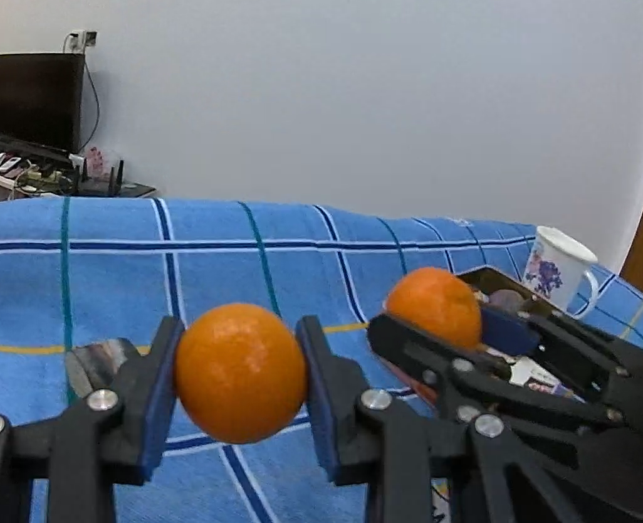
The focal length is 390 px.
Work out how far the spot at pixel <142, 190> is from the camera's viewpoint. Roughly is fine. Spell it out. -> Fifty-six inches
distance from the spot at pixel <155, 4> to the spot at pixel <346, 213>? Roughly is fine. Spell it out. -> Fifty-six inches
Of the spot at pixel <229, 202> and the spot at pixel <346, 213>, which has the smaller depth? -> The spot at pixel <229, 202>
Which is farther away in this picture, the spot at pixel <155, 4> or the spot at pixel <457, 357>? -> The spot at pixel <155, 4>
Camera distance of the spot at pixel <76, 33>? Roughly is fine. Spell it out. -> Forty-eight inches
